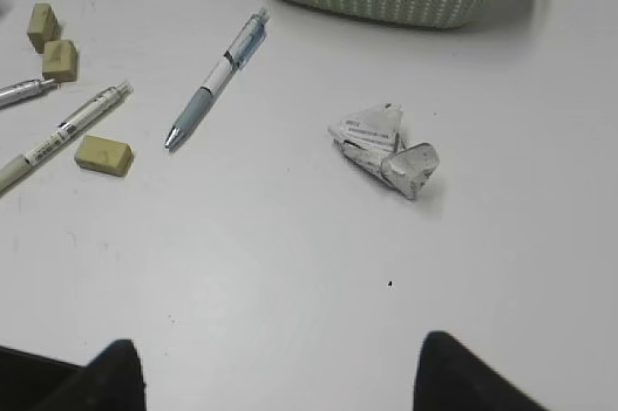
### Which direction of camera yaw, right or left, would bring the eraser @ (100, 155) closer to the middle of the image?
left

### In a top-bottom mirrored copy of this photo, which side shows the eraser, left or right?
left

